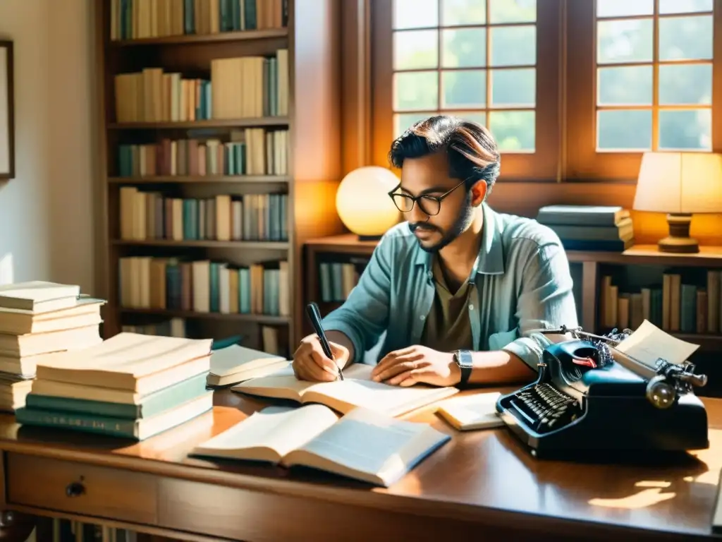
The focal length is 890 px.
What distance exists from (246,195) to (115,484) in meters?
2.28

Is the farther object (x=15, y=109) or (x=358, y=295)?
(x=15, y=109)

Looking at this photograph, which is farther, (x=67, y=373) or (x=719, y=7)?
(x=719, y=7)

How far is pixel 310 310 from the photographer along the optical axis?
2.10 metres

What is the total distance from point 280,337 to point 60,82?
1.49 metres

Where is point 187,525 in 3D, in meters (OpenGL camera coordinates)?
(-0.31, -0.45, -1.59)

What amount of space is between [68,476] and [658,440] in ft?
3.55

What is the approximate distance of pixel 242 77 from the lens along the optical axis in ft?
12.3

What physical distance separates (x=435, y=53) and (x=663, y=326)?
1.54 m

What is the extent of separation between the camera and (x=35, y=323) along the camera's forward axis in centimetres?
191

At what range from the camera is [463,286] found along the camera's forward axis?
2631 millimetres

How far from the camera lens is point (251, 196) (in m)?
3.76

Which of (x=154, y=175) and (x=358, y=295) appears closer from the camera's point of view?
(x=358, y=295)

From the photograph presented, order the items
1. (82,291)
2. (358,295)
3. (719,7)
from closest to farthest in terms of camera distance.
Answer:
(358,295) < (719,7) < (82,291)

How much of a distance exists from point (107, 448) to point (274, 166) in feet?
7.21

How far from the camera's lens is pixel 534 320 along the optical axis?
7.87ft

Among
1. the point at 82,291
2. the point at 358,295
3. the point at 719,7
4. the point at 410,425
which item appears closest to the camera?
the point at 410,425

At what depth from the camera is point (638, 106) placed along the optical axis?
3605 mm

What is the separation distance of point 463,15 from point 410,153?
62.2 inches

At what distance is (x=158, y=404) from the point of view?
173cm

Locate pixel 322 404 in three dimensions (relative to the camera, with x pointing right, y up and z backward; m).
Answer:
(-0.08, -0.28, -1.88)

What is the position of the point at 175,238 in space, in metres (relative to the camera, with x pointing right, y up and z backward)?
(-0.82, 0.14, -3.93)

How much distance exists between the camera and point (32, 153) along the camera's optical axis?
3.74 m
